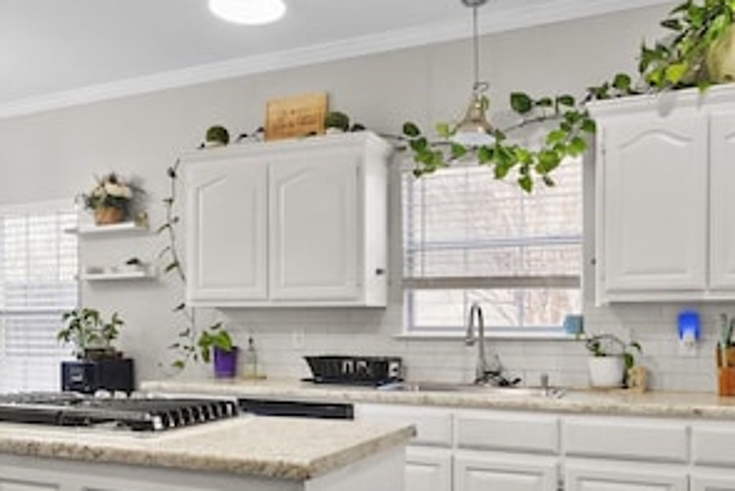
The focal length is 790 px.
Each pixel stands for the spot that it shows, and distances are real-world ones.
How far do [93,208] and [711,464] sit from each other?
380 centimetres

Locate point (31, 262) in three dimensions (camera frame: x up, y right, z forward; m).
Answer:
(-0.13, -2.36, 5.40)

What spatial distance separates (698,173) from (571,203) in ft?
2.33

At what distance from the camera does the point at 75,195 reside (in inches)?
205

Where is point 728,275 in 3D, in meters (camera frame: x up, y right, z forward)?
(-0.14, 1.46, 3.27)

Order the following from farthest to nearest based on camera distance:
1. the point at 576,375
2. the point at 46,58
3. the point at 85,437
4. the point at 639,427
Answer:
the point at 46,58 → the point at 576,375 → the point at 639,427 → the point at 85,437

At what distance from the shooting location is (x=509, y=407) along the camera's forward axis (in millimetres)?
3183

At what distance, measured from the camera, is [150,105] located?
16.6ft

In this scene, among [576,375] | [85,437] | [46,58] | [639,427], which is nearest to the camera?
[85,437]

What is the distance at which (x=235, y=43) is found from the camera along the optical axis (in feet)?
14.7

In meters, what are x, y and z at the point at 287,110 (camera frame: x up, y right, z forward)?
(0.72, -0.45, 4.42)

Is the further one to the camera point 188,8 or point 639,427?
point 188,8

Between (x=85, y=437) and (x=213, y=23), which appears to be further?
(x=213, y=23)

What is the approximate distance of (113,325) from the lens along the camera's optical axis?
4844 millimetres

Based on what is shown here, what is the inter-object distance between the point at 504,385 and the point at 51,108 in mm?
3595

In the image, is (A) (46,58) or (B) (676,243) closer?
(B) (676,243)

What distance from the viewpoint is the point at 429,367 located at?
410cm

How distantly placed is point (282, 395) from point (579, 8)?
232cm

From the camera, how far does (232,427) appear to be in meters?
2.09

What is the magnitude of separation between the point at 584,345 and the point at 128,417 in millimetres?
2495

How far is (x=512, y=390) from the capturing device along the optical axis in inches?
144

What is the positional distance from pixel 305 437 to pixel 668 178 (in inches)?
85.3

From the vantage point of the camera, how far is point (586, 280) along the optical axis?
383 cm
